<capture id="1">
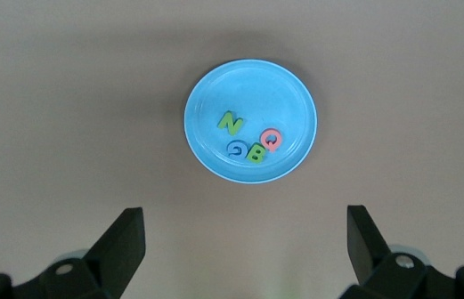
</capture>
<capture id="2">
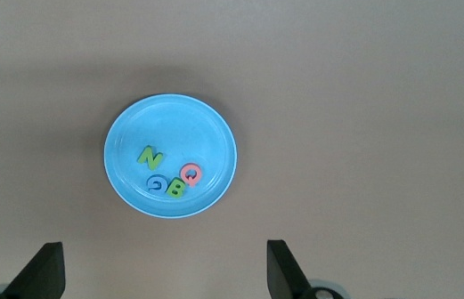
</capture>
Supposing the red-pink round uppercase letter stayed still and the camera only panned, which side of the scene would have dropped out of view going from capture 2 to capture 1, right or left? right
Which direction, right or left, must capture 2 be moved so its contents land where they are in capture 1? right
